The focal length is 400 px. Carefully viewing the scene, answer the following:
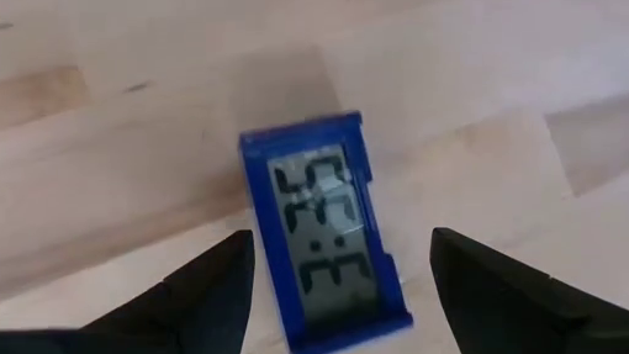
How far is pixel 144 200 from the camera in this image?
112mm

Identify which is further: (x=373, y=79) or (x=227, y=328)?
(x=373, y=79)

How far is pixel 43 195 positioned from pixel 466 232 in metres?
0.126

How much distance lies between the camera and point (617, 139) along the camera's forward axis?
147 millimetres

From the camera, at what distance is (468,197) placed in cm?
13.3

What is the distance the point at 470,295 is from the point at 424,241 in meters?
0.043

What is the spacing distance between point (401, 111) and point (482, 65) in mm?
35

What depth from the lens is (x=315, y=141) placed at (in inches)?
4.31

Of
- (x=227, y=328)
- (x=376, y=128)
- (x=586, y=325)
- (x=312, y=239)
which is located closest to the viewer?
(x=586, y=325)

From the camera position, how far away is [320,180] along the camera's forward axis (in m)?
0.109

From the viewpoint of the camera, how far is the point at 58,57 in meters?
0.111

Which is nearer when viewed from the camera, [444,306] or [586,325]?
[586,325]

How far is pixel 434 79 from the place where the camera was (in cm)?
13.4

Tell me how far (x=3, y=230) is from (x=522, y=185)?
15.8 centimetres

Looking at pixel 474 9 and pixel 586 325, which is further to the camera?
pixel 474 9

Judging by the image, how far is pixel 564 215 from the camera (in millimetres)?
139

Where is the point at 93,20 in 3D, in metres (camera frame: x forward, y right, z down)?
(0.114, -0.064, -0.045)

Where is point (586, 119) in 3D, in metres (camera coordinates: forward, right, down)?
(0.145, 0.099, -0.021)

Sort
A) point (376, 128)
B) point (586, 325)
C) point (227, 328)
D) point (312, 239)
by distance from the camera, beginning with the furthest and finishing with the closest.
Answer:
point (376, 128), point (312, 239), point (227, 328), point (586, 325)

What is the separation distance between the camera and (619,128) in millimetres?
147

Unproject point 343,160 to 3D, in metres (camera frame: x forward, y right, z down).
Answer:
(0.111, 0.008, -0.004)

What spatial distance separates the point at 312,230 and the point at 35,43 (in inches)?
3.68

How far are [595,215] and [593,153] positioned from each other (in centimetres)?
2.2
